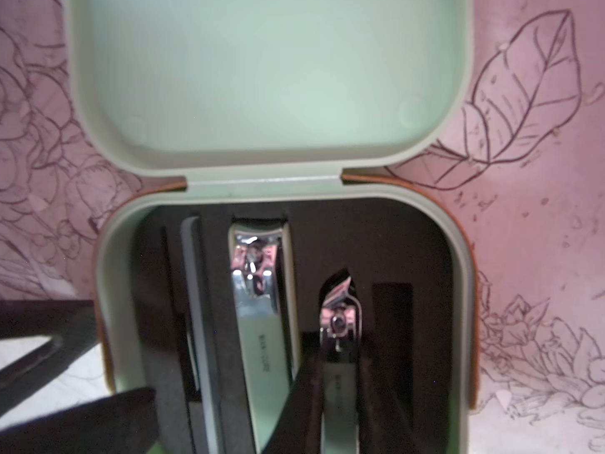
Which way should you move, and how far in each direction, so you point directly at the small clipper at 261,279 in millimetres? A rough figure will do. Write numbers in words.
Left: twenty-three millimetres; up: thirty-three millimetres.
What's the distance between the gripper's fingertips and the mint-green case at 261,73 in millimetres? A rough figure will do. Write numbers in words.
Eighty-nine millimetres.
